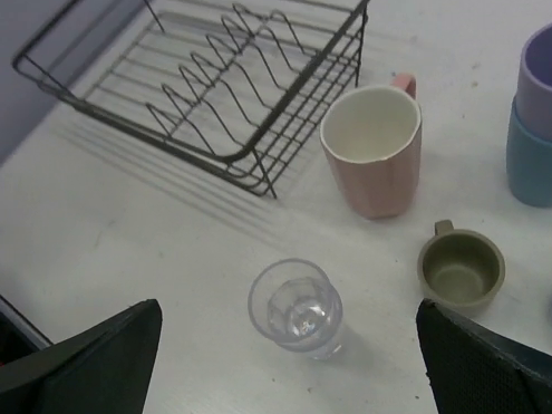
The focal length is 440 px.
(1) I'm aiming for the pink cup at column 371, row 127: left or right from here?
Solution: Right
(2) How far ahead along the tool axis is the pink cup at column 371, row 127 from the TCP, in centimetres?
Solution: 25.7 cm
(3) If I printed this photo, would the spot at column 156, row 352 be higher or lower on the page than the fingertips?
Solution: Lower
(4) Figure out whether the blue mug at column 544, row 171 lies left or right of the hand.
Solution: Right
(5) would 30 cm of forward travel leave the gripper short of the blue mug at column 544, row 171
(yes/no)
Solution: No
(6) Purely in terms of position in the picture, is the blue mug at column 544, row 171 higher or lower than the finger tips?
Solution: Higher
